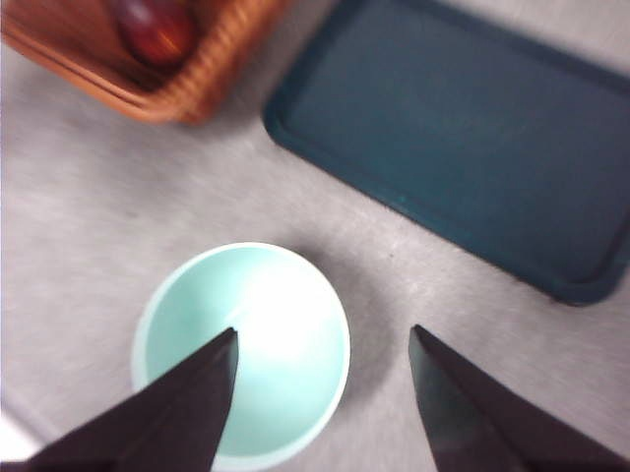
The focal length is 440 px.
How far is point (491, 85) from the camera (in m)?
0.32
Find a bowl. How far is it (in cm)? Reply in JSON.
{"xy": [247, 343], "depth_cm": 29.7}
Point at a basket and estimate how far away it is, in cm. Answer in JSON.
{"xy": [187, 88], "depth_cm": 28.7}
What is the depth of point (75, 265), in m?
0.33
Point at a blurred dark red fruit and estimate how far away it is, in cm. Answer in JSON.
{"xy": [157, 28], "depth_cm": 31.6}
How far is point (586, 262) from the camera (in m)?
0.28
